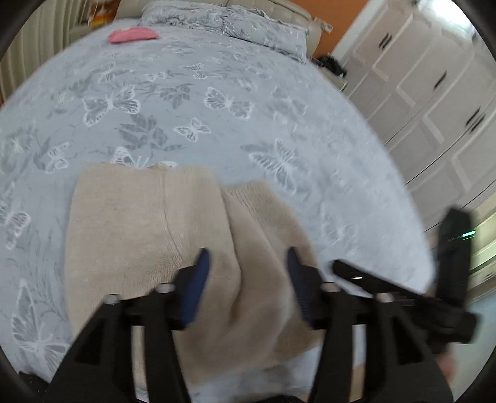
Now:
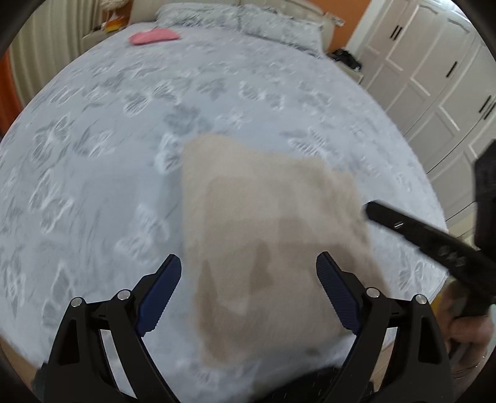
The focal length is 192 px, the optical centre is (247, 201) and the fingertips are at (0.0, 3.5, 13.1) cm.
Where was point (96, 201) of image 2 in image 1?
[49, 220]
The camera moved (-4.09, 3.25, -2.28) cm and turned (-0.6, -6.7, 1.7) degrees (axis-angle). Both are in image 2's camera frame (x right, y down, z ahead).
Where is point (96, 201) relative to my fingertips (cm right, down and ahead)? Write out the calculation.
Match in image 1: (49, 220)
Lens distortion: too large to triangulate
Estimated depth ~ 20.9 cm
Right of the camera ~ -21.4 cm
Down from the camera ~ -0.1 cm
From the fingertips = (right, down, depth) - fingertips = (-21.4, -0.1, 20.9) - (0.0, 3.5, 13.1) = (-21.4, -3.6, 7.8) cm
Between the fingers? no
